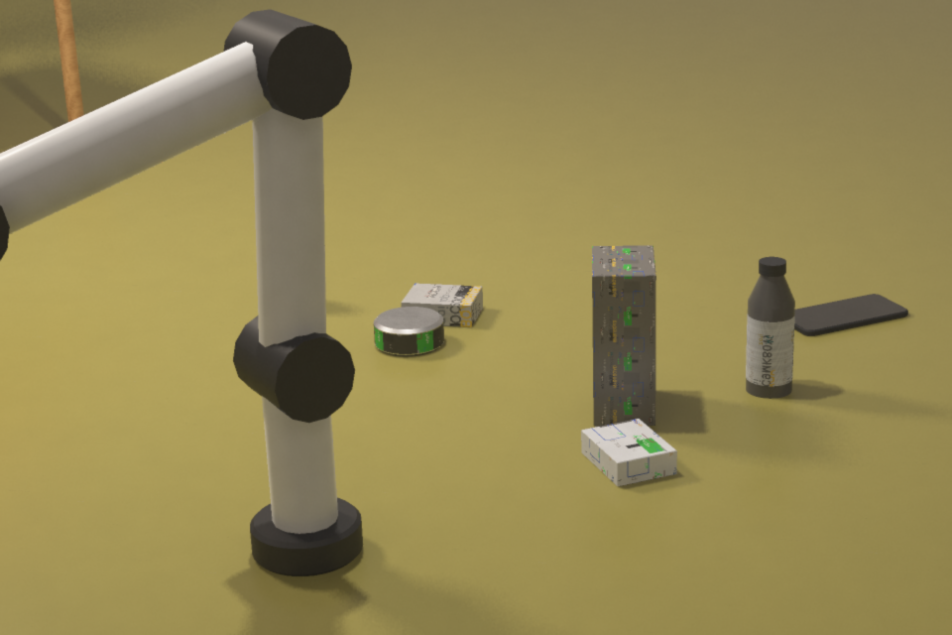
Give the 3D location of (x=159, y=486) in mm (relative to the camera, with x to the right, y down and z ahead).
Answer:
(-324, 173, 1767)

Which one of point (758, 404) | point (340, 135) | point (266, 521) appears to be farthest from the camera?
point (340, 135)

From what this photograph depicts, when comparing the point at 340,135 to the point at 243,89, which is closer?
the point at 243,89

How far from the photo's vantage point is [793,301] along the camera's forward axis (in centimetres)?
189.6

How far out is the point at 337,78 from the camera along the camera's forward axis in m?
1.451

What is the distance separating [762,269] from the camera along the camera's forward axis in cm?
188.3

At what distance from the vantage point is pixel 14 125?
124.88 inches

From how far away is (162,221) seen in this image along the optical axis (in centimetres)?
259.9

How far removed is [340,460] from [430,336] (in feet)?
0.986

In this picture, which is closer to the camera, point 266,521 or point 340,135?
point 266,521

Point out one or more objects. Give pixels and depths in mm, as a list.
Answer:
- phone (846, 315): 2126 mm
- bottle (771, 332): 1891 mm

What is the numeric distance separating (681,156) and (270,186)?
1.459m

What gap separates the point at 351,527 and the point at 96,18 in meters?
2.774

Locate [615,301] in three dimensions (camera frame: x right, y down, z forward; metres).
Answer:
(0.146, -0.017, 1.814)

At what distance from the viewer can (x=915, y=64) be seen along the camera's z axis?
3378 millimetres

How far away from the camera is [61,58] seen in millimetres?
2990

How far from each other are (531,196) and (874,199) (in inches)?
20.30

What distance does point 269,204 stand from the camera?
1.484 metres
